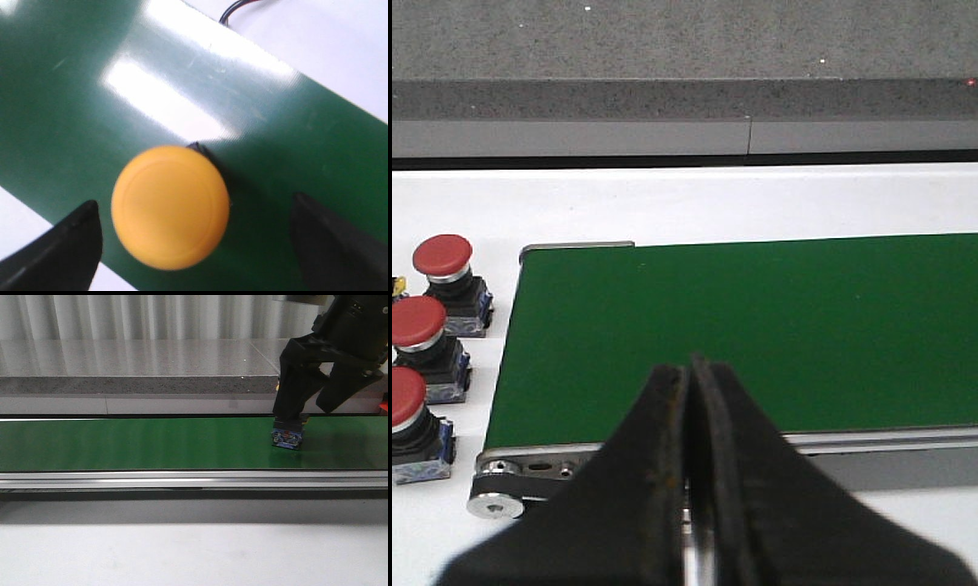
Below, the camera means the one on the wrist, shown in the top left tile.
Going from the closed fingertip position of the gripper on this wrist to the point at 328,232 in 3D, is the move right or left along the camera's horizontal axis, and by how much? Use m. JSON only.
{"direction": "right", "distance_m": 0.036}

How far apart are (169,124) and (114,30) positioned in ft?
0.213

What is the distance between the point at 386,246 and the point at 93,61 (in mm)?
165

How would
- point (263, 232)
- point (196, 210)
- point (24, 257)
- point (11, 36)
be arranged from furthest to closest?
point (11, 36), point (263, 232), point (196, 210), point (24, 257)

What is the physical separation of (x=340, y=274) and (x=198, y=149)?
99 millimetres

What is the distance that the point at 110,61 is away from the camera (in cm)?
17.7

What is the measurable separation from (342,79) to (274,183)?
0.120 m

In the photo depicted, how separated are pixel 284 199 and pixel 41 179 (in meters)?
0.140

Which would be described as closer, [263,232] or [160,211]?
[160,211]

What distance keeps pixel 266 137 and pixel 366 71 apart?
4.83 inches

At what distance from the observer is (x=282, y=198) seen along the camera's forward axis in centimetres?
16.3

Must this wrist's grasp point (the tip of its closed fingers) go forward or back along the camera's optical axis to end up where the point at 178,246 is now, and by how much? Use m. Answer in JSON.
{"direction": "back", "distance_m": 0.020}

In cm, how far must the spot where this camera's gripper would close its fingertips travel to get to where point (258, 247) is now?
6.3

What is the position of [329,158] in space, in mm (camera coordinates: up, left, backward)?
(-11, -74, -161)

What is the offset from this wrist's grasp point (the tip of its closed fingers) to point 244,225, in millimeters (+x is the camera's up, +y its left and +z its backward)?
(-16, -25, -48)

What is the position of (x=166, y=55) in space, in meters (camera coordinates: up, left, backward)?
(0.048, 0.015, -0.173)

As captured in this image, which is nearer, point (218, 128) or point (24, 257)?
point (24, 257)

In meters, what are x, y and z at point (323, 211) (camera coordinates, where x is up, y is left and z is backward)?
(-0.023, -0.042, -0.096)

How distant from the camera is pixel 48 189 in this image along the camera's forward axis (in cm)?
17.7

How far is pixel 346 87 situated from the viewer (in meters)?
0.231

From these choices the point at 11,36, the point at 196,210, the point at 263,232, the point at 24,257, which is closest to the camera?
the point at 24,257

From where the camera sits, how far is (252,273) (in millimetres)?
162

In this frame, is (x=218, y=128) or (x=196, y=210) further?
(x=218, y=128)

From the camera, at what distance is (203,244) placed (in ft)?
0.320

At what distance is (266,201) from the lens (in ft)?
0.537

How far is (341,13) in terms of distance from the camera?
0.769 feet

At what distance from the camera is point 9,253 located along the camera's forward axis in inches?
9.82
